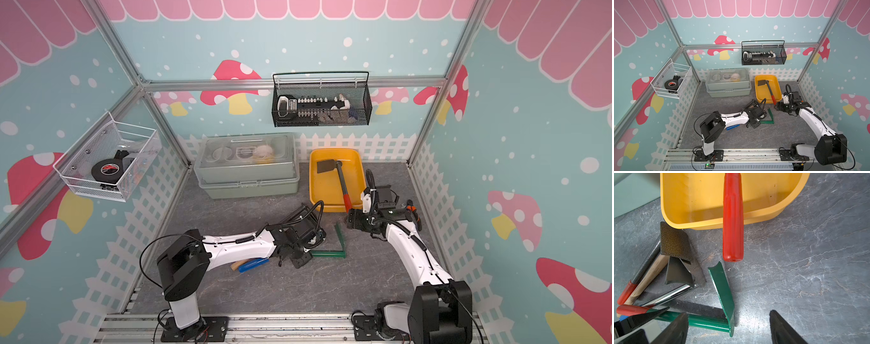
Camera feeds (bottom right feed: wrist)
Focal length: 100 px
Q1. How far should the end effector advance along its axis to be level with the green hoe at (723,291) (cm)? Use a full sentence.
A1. The forward offset of the green hoe at (723,291) from the gripper's fingertips along the gripper's axis is 9.5 centimetres.

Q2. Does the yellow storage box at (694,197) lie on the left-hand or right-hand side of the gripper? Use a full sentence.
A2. Aligning the TCP with the yellow storage box at (694,197) requires a shift to the left.

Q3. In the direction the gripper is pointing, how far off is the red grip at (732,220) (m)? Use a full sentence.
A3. In the pointing direction, the distance still to close between the jaws and the red grip at (732,220) is 0.070 metres.

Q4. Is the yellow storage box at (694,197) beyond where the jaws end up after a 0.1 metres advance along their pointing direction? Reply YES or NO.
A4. YES.

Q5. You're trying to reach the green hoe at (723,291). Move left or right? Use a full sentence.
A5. The side of the gripper that the green hoe at (723,291) is on is the left.

